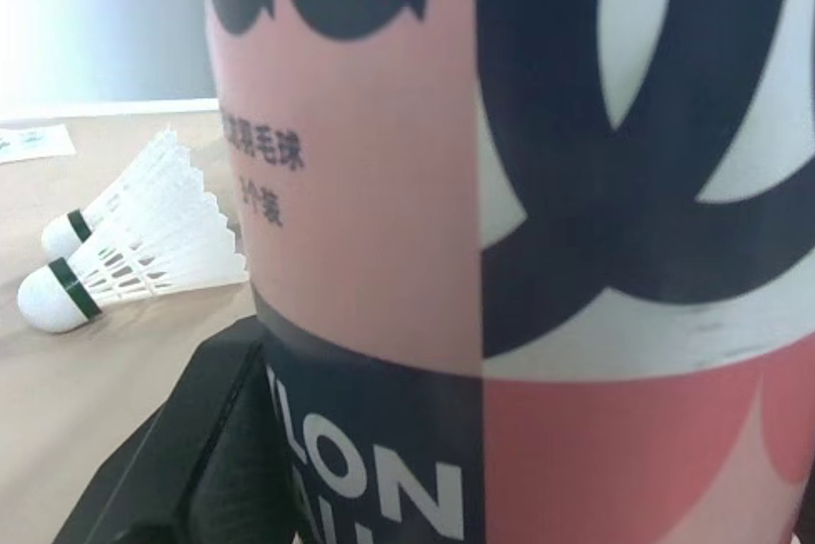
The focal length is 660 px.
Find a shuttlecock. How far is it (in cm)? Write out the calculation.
Pixel: (149, 251)
Endpoints: (111, 212), (136, 299)
Apparent size = √((136 − 111)² + (299 − 212)²) = 91 px
Real size ≈ 3.5 cm
Distance from the camera = focal length × real size / apparent size = 660 × 3.5 / 91 = 25.4 cm
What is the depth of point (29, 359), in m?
0.230
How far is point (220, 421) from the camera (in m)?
0.063
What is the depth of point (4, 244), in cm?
33.0
